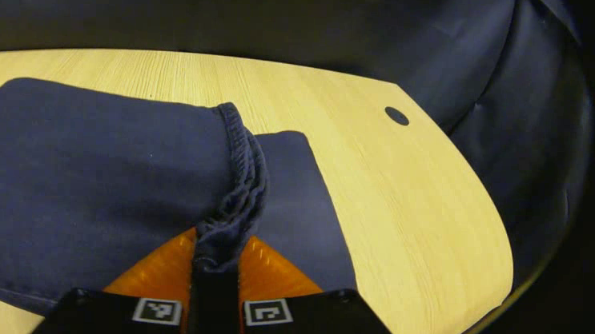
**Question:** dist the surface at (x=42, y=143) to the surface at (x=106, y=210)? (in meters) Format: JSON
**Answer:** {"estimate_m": 0.09}

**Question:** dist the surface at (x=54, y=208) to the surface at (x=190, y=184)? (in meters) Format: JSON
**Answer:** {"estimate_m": 0.10}

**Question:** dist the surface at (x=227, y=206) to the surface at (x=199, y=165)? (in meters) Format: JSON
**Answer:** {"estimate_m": 0.04}

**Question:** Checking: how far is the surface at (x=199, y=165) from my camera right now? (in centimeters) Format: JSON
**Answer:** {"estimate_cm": 17}

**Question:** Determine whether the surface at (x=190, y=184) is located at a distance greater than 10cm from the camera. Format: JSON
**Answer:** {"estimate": true}

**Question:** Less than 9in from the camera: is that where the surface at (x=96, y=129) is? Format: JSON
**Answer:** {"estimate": true}

